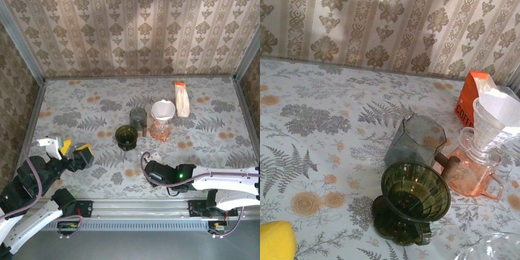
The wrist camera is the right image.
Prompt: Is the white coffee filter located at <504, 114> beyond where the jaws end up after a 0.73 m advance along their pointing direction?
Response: Nope.

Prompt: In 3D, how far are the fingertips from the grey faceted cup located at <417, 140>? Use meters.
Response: 0.353 m.

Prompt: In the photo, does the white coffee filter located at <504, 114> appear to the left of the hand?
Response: Nope.

